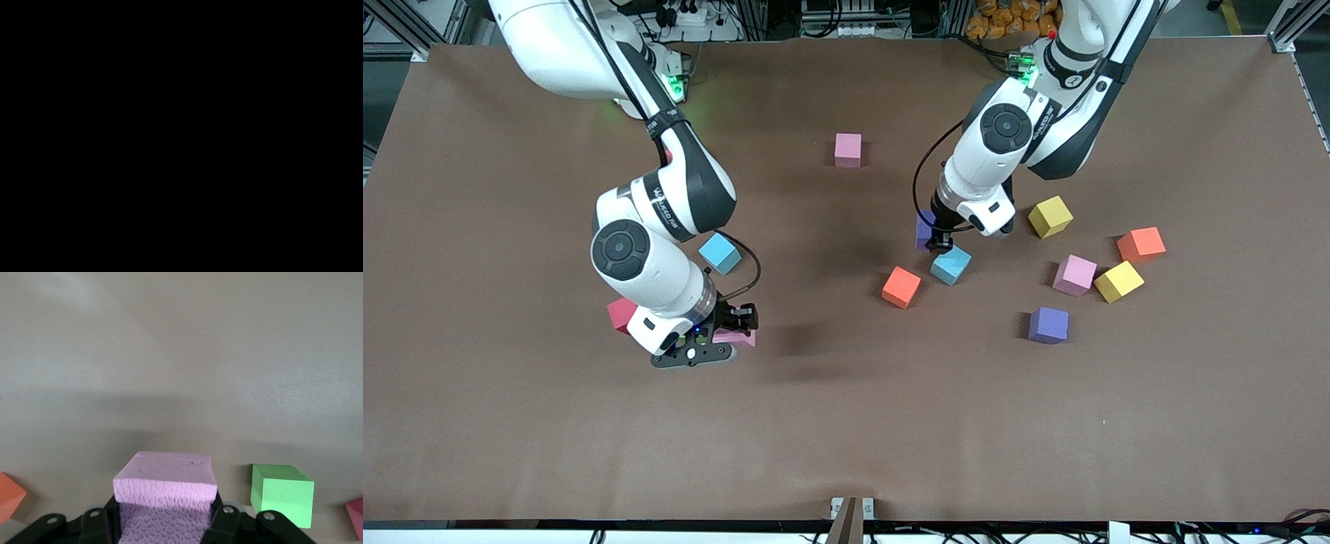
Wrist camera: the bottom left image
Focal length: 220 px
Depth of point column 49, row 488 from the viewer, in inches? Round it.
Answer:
15 inches
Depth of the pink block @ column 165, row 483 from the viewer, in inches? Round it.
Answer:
5 inches
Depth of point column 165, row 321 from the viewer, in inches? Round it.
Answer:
13 inches
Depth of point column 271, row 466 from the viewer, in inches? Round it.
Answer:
12 inches
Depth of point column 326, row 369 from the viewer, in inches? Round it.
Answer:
12 inches
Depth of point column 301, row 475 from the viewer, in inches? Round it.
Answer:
11 inches
